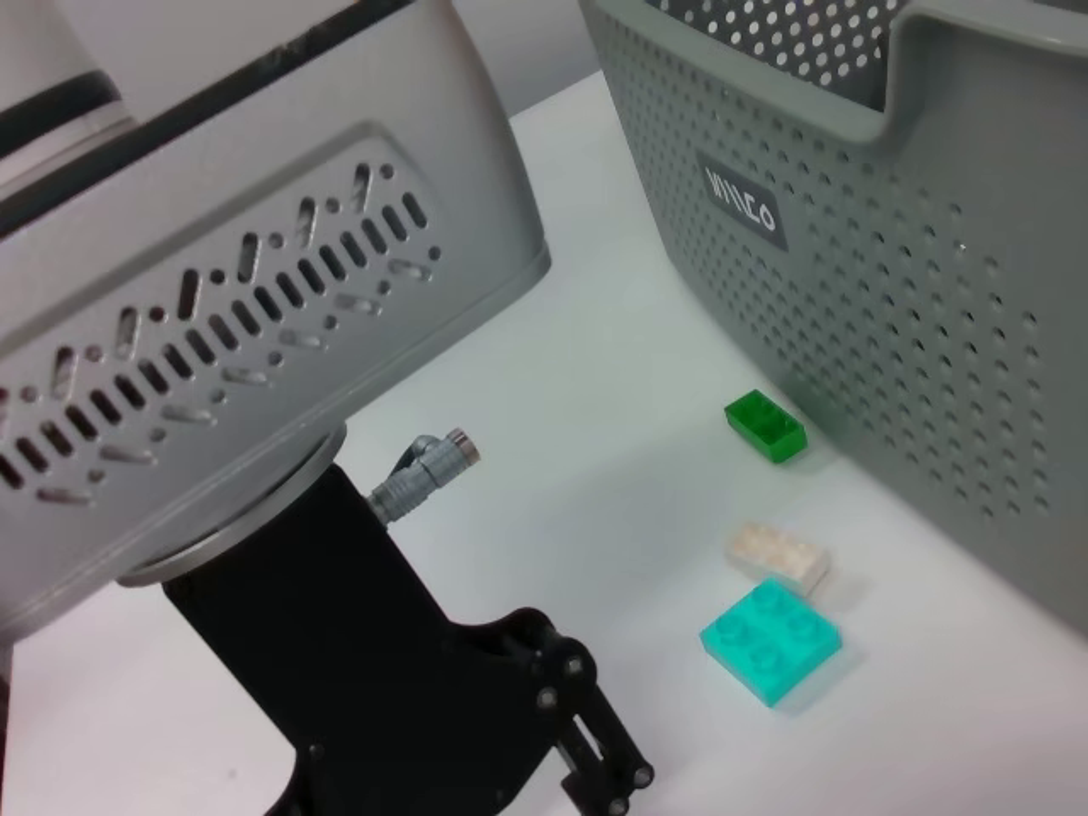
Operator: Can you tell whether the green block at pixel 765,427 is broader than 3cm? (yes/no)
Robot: No
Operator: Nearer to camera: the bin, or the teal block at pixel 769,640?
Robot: The bin
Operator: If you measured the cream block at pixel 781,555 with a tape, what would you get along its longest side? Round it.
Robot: About 3cm
